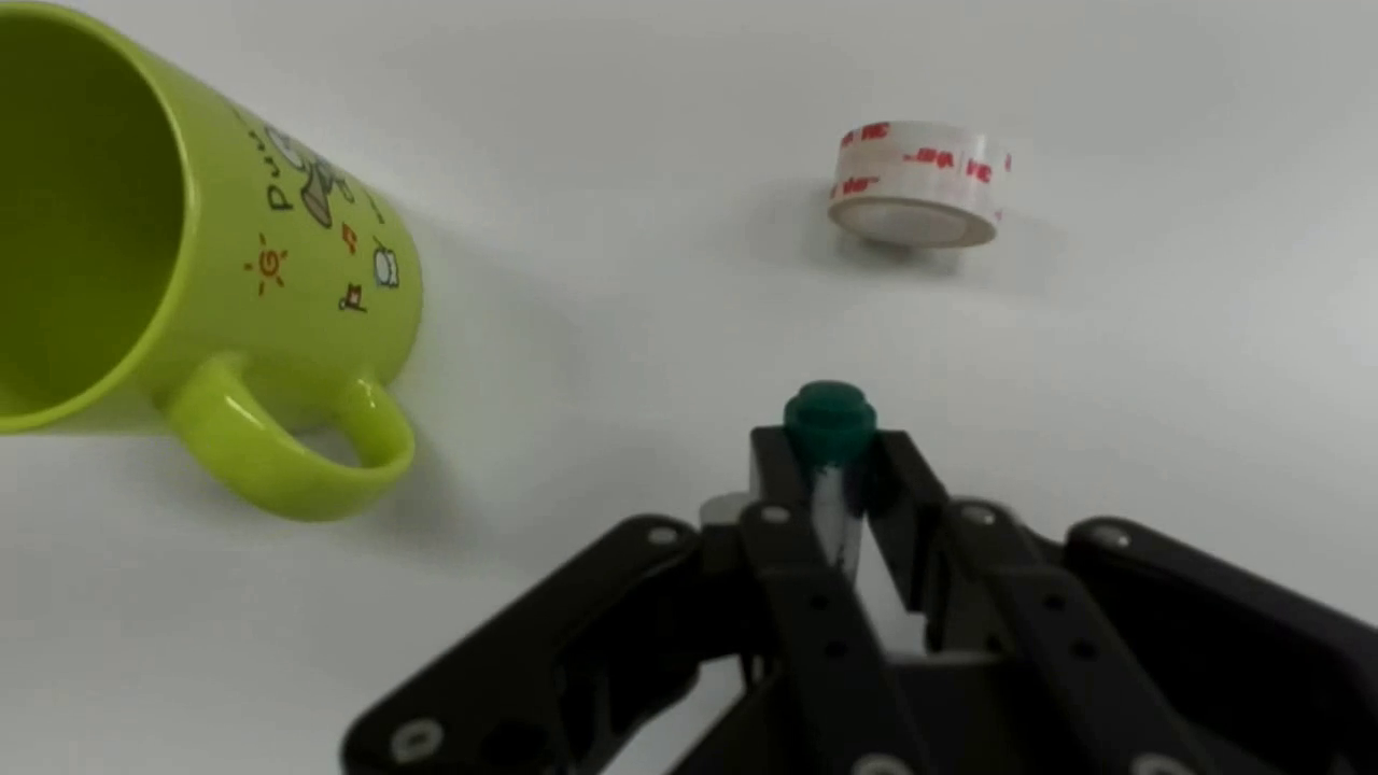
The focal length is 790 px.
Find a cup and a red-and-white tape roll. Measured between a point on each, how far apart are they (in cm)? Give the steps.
Cup: at (212, 270), depth: about 15.3 cm
Red-and-white tape roll: at (920, 170), depth: about 18.4 cm
Gap in the image plane: about 14.9 cm
Depth gap = 18.4 - 15.3 = 3.1 cm
Straight-line distance = sqrt(gap in the image plane^2 + depth gap^2) = sqrt(14.9^2 + 3.1^2) = 15.2 cm
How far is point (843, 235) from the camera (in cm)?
22.6
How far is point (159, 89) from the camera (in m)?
0.15
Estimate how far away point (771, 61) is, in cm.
23.1
